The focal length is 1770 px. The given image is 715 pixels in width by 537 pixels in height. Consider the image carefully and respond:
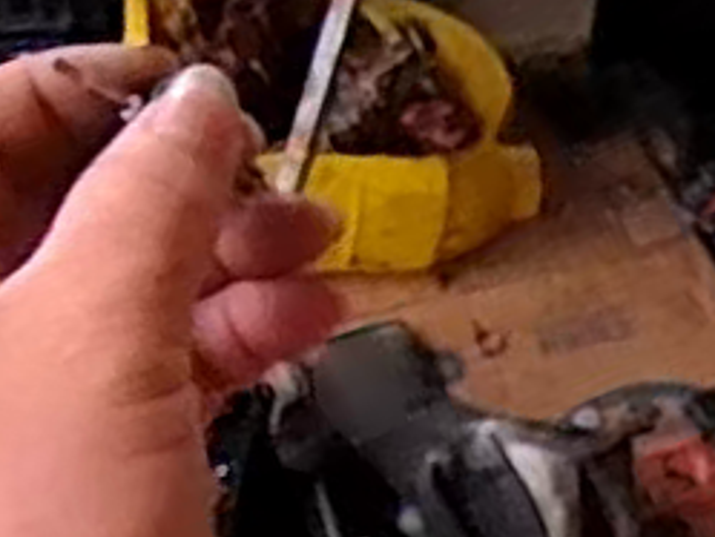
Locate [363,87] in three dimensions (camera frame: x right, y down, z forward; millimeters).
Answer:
(2, -96, 959)

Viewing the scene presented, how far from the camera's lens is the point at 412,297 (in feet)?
3.330

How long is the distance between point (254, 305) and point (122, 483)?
0.235 ft

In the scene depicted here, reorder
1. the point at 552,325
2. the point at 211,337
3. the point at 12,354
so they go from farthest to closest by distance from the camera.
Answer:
the point at 552,325, the point at 211,337, the point at 12,354

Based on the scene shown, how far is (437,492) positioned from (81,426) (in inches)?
25.05

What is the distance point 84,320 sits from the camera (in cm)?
25.9

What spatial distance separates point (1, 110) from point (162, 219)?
0.158 ft

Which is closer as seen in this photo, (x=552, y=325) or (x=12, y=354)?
(x=12, y=354)

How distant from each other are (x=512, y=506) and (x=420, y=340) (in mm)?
151

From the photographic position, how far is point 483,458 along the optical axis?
34.77 inches

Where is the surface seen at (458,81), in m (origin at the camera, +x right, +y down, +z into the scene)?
(0.057, -0.107, 1.044)

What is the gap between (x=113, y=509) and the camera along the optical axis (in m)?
0.248

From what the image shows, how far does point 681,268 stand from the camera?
104.7 centimetres

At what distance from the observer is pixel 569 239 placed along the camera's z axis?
1061mm

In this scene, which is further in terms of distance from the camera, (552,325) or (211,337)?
(552,325)

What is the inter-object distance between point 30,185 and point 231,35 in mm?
703

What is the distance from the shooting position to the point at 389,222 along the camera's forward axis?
3.140 feet

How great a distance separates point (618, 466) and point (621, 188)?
26.1 cm

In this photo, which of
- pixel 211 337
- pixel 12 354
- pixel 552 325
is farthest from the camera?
pixel 552 325

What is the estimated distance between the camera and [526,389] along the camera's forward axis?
0.985 m

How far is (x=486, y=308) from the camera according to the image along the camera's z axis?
3.348 feet

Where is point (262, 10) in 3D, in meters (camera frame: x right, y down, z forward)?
(-0.053, -0.143, 0.996)
